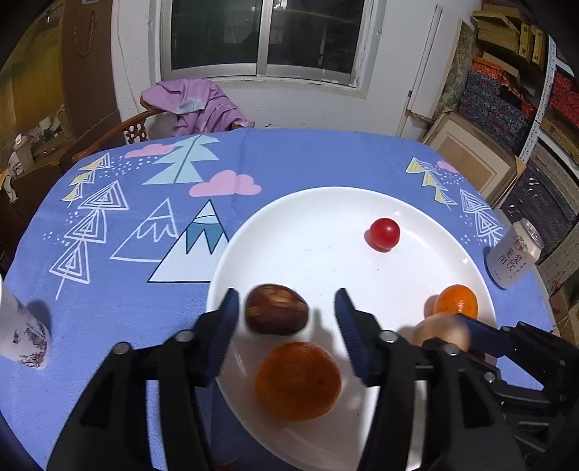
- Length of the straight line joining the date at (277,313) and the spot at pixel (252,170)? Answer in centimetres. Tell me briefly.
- About 20.7 cm apart.
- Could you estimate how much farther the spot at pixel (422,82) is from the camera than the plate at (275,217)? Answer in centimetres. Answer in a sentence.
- My estimate is 70.3 cm.
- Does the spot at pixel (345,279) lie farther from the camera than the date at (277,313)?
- Yes.
